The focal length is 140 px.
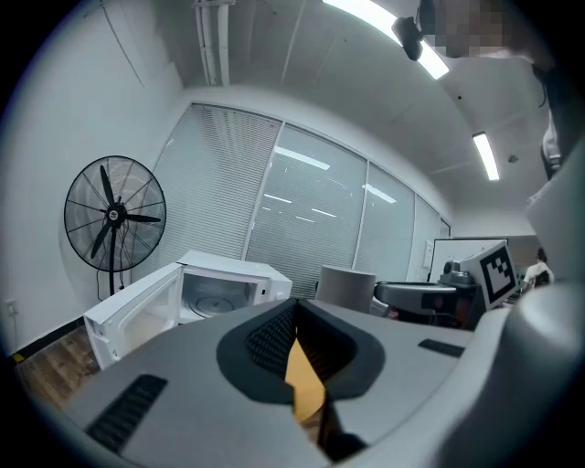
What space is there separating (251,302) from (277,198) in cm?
89.6

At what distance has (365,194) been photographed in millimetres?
1467

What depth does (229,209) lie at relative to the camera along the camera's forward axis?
3.599 feet

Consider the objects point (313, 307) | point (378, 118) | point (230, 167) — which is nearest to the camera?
point (313, 307)

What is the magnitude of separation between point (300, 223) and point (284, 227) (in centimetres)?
14.8

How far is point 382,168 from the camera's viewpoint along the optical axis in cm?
156.4

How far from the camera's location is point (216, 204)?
1066 millimetres

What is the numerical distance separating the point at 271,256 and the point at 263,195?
541mm

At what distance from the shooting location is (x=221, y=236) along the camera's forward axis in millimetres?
1073

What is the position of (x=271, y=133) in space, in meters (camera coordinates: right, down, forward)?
(-0.225, -1.009, 1.212)

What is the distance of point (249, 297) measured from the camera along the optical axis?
571mm

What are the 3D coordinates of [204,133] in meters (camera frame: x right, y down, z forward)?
(-0.874, -0.970, 1.029)

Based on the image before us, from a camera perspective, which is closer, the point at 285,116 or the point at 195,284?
the point at 195,284

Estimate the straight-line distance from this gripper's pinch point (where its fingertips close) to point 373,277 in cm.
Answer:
10.9

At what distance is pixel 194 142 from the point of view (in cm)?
100.3

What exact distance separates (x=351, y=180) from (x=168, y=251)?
193.3cm

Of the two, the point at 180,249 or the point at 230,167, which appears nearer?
the point at 180,249

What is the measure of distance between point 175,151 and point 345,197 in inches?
69.76

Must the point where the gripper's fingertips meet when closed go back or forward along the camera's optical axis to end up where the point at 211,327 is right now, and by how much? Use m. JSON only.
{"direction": "back", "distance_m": 0.053}

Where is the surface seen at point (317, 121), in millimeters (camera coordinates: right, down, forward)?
(275, -1322, 1348)

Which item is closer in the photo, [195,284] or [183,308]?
[183,308]

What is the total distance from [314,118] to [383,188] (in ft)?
4.001

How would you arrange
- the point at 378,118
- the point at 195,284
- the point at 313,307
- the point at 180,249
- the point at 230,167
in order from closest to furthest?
the point at 313,307, the point at 195,284, the point at 180,249, the point at 230,167, the point at 378,118

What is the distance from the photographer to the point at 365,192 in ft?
4.819

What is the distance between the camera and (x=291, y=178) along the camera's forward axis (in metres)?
1.243

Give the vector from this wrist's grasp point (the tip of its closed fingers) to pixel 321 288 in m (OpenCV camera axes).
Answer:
(0.031, 0.025, 0.078)

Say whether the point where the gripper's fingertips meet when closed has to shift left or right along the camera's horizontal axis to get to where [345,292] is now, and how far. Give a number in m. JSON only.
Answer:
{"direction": "right", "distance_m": 0.055}
